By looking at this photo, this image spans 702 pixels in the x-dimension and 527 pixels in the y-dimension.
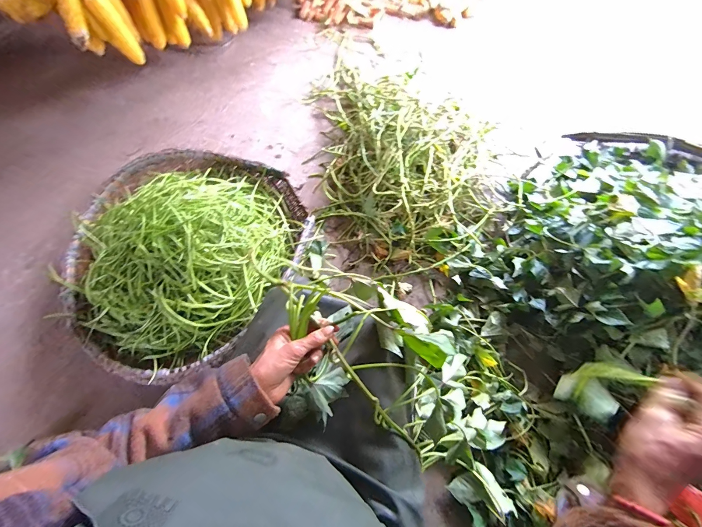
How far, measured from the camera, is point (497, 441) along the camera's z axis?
30.42 inches

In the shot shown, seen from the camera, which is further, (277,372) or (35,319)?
(35,319)

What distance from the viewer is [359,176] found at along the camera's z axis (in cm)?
110.9

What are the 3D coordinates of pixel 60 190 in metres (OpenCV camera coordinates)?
(-1.118, -0.281, 1.196)

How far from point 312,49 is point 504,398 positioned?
1.60 metres

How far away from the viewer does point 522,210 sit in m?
1.01

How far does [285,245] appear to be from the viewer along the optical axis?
1.01m

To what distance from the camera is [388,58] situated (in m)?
1.45

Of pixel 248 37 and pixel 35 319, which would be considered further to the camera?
pixel 248 37

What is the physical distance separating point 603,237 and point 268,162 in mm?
1127

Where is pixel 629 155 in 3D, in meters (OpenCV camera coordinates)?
(0.950, -0.368, 1.059)

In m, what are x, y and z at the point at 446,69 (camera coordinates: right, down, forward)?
(0.438, -0.893, 1.429)

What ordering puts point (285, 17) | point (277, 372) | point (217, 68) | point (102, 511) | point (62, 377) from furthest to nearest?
1. point (285, 17)
2. point (217, 68)
3. point (62, 377)
4. point (277, 372)
5. point (102, 511)

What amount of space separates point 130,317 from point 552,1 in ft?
7.50

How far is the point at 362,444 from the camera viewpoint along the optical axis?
17.44 inches

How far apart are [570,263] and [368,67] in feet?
3.86

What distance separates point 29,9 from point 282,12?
3.179ft

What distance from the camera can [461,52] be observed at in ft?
4.85

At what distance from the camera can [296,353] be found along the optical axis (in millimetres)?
394

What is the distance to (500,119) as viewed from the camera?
4.251ft

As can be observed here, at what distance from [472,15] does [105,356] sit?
6.748 ft

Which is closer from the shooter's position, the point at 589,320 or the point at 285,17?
the point at 589,320

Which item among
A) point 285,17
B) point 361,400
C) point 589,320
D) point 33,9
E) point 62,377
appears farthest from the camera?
point 285,17
